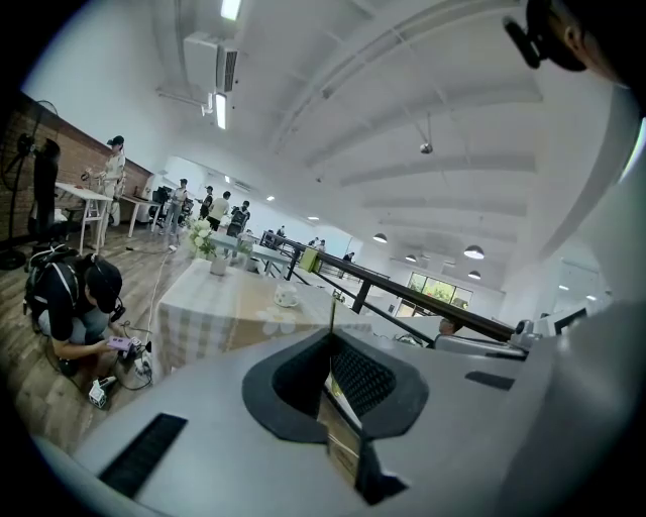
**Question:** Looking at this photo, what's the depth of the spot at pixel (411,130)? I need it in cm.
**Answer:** about 207.8 cm

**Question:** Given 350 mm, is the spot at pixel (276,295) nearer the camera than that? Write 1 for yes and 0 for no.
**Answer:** 0

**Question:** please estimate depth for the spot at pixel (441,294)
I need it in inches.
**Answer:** about 210.4 in

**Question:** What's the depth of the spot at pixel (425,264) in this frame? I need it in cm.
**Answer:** about 581.1 cm

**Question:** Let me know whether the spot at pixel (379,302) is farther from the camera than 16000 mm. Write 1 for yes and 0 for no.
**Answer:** 0

